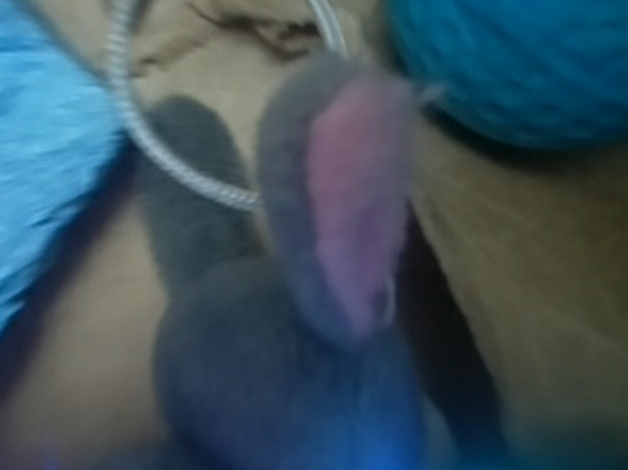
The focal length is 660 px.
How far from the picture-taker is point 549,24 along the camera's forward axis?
7.6 cm

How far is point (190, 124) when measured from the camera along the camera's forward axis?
0.302 ft

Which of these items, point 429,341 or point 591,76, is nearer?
point 591,76

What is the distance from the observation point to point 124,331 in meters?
0.090

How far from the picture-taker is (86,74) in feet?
0.254

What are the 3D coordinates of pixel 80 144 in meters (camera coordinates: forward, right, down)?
(0.077, -0.028, -0.011)

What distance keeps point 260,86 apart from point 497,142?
0.113 feet

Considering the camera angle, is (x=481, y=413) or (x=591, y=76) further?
(x=481, y=413)

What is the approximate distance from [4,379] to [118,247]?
0.083 ft

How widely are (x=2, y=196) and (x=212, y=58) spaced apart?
3.6cm

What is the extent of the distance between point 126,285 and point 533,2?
0.196 ft

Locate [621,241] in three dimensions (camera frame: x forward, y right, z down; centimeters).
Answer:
(10.5, 4.4, 0.1)

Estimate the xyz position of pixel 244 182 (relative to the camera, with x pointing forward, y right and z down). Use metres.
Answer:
(0.093, -0.009, -0.007)

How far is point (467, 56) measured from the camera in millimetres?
81

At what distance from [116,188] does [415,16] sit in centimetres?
4.4

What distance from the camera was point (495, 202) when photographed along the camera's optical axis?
0.332ft

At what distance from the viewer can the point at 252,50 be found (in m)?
0.094

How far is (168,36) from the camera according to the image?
0.302 ft

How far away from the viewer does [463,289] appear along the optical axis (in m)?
0.100

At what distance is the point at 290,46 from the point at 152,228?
3.1cm
